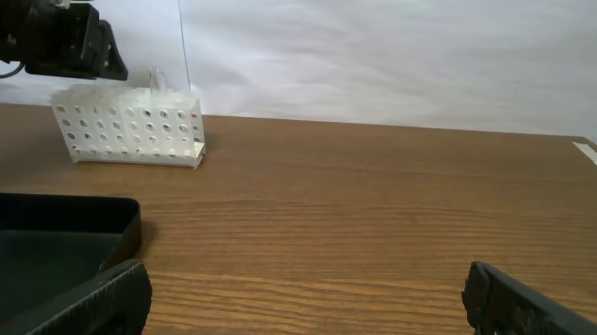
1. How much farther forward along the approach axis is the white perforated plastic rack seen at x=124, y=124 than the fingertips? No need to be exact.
About 34 centimeters.
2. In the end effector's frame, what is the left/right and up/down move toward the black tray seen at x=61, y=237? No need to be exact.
Left 26 centimeters and down 13 centimeters.
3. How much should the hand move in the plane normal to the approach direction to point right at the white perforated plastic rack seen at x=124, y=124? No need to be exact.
Left 25 centimeters and down 6 centimeters.
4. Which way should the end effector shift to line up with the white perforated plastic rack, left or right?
Left.
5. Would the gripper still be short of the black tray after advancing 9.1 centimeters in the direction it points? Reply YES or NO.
YES.
